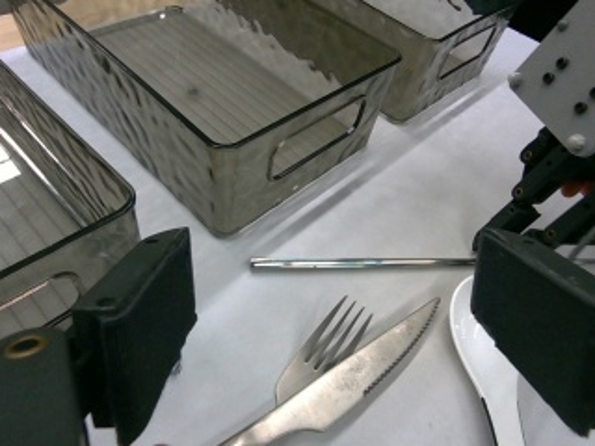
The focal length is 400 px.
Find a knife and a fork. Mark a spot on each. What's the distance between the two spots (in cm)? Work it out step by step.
Knife: at (337, 391), depth ~ 18.7 cm
Fork: at (317, 357), depth ~ 20.8 cm
Gap across the image ~ 1.2 cm
Depth gap = 20.8 - 18.7 = 2.1 cm
Distance = sqrt(gap across the image**2 + depth gap**2) = sqrt(1.2**2 + 2.1**2) = 2.4 cm
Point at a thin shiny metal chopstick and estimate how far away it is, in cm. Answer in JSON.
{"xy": [259, 262], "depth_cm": 23.9}
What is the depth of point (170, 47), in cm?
35.9
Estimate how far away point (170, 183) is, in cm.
25.1
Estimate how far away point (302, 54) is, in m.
0.32
